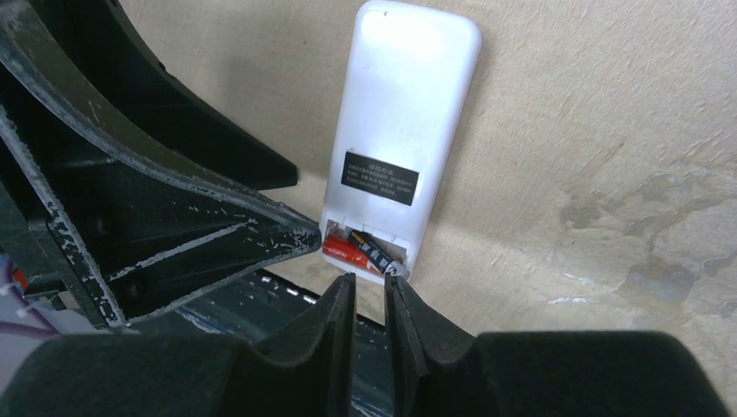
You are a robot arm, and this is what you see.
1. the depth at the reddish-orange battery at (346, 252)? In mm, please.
202mm.
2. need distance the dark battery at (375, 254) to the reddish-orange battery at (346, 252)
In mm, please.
20mm.
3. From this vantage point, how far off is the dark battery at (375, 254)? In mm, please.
189mm.
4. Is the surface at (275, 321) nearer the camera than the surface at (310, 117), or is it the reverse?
The surface at (310, 117).
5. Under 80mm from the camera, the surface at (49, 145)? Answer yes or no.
No.
